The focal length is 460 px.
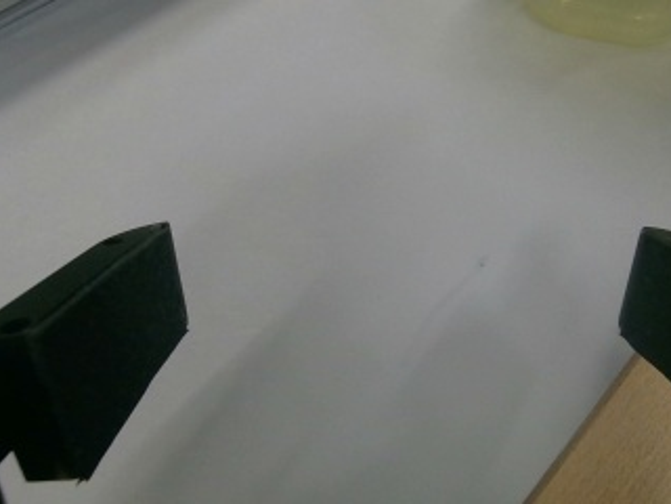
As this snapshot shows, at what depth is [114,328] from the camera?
7.5 centimetres

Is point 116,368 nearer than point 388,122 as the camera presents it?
Yes

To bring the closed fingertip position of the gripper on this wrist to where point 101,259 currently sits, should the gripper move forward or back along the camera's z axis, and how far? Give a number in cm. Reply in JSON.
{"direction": "back", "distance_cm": 3.2}

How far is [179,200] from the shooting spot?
148 millimetres

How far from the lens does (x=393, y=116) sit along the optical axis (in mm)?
156

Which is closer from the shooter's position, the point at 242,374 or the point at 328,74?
the point at 242,374

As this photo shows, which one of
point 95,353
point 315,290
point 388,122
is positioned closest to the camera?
point 95,353

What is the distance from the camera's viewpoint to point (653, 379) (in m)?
0.114

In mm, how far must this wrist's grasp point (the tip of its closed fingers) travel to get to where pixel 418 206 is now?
33

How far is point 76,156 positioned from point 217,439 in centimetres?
10.8

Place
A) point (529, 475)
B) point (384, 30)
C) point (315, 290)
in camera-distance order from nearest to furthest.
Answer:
point (529, 475)
point (315, 290)
point (384, 30)

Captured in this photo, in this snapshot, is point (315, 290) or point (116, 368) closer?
point (116, 368)

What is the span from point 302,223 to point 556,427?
0.290 ft

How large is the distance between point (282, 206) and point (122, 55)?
9.8cm

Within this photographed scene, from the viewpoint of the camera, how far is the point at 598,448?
0.108 m

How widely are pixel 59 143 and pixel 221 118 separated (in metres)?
0.056

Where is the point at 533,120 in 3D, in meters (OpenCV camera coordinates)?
(0.068, -0.045, 0.150)

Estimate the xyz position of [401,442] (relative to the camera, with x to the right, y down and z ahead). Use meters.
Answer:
(0.016, 0.046, 0.109)

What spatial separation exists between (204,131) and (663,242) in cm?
13.9

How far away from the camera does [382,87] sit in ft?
0.533

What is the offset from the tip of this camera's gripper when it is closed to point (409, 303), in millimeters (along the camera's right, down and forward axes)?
(2, 12, 15)

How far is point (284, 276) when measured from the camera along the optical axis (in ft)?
0.435

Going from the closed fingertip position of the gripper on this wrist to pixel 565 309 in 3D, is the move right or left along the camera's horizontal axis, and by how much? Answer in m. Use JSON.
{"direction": "right", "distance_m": 0.044}

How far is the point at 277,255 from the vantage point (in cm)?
13.6

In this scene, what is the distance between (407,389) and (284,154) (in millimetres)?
85

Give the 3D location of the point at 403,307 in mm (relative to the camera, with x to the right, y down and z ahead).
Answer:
(19, 15, 125)

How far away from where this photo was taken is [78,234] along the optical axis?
146 millimetres
